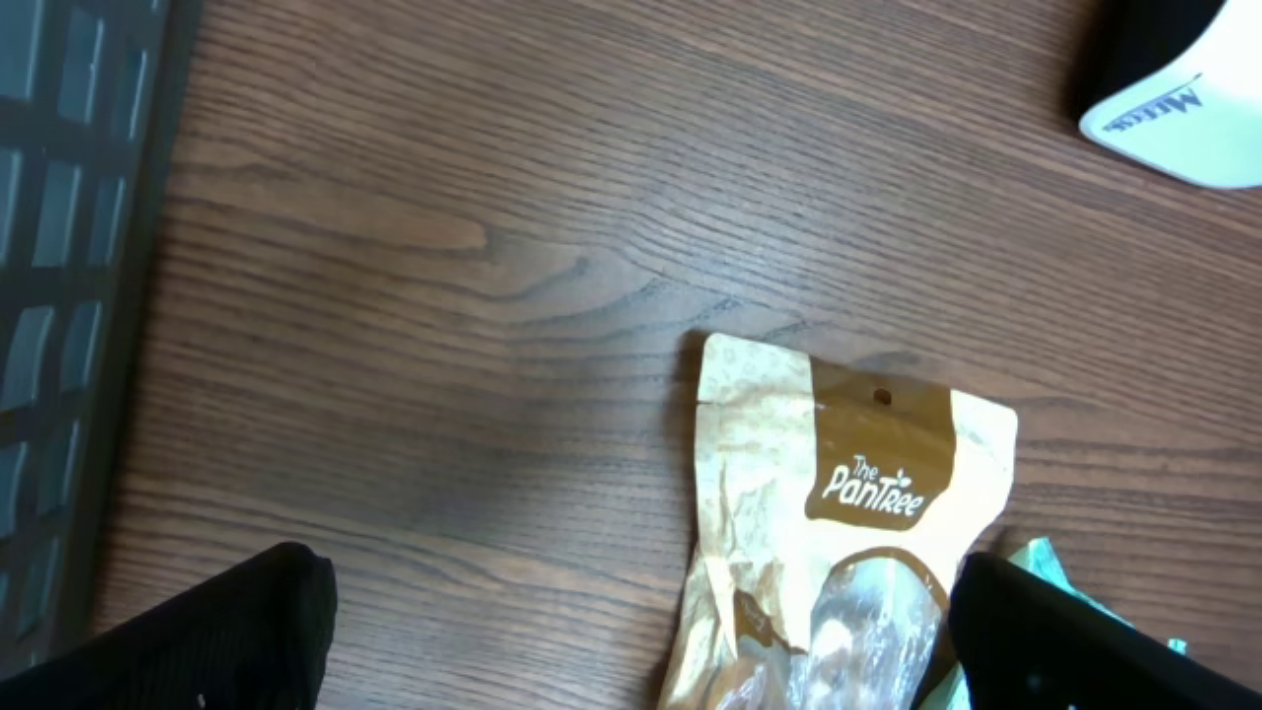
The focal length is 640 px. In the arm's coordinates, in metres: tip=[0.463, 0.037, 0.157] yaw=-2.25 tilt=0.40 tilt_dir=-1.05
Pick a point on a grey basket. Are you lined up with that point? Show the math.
Grey basket: pixel (93, 52)
Going straight down, the gripper lands at: (568, 405)
Error right in the picture ≈ -0.123 m
Error up in the picture ≈ 0.101 m
Picture right, in the arm's axes = (cos(yaw), sin(yaw)) = (cos(-2.25), sin(-2.25)) = (-0.628, -0.778)
Picture up, in the arm's axes = (-sin(yaw), cos(yaw)) = (0.778, -0.628)
Move = error right × picture right + error up × picture up = -0.123 × (-0.628, -0.778) + 0.101 × (0.778, -0.628) = (0.156, 0.032) m
Goal = tip + move = (0.463, 0.037) + (0.156, 0.032) = (0.619, 0.069) m
Distance to move = √(0.156² + 0.032²) = 0.159 m
Lined up (within 0.02 m)? 0.159 ≥ 0.02, so no
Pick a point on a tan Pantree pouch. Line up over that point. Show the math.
Tan Pantree pouch: pixel (856, 460)
Going straight down, the gripper lands at: (568, 405)
Error right in the picture ≈ 0.103 m
Error up in the picture ≈ -0.016 m
Picture right, in the arm's axes = (cos(yaw), sin(yaw)) = (cos(-2.25), sin(-2.25)) = (-0.628, -0.778)
Picture up, in the arm's axes = (-sin(yaw), cos(yaw)) = (0.778, -0.628)
Move = error right × picture right + error up × picture up = 0.103 × (-0.628, -0.778) + (-0.016) × (0.778, -0.628) = (-0.077, -0.070) m
Goal = tip + move = (0.463, 0.037) + (-0.077, -0.070) = (0.386, -0.033) m
Distance to move = √((-0.077)² + (-0.070)²) = 0.104 m
Lined up before moving (within 0.02 m)? 0.104 ≥ 0.02, so no
